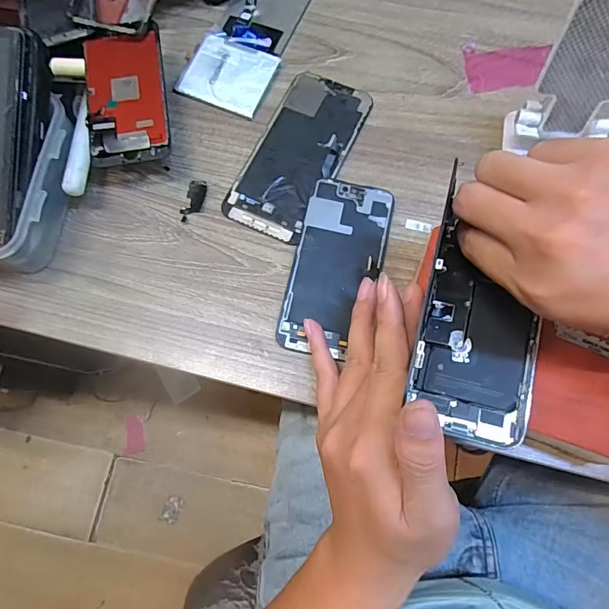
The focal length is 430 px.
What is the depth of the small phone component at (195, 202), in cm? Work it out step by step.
Edge pixels: (199, 180), (185, 222)
True size ≈ 3.6 cm
Apparent size = √((199 − 185)² + (222 − 180)²) = 44 px
Distance from the camera = focal length × true size ÷ apparent size = 430 × 3.6 ÷ 44 = 35.2 cm
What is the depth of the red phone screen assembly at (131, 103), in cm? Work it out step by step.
Edge pixels: (118, 36), (132, 163)
True size ≈ 10.4 cm
Apparent size = √((132 − 118)² + (163 − 36)²) = 128 px
Distance from the camera = focal length × true size ÷ apparent size = 430 × 10.4 ÷ 128 = 34.9 cm
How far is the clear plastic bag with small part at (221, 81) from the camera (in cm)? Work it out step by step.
Edge pixels: (190, 59), (266, 92)
True size ≈ 7.4 cm
Apparent size = √((266 − 190)² + (92 − 59)²) = 83 px
Distance from the camera = focal length × true size ÷ apparent size = 430 × 7.4 ÷ 83 = 38.3 cm
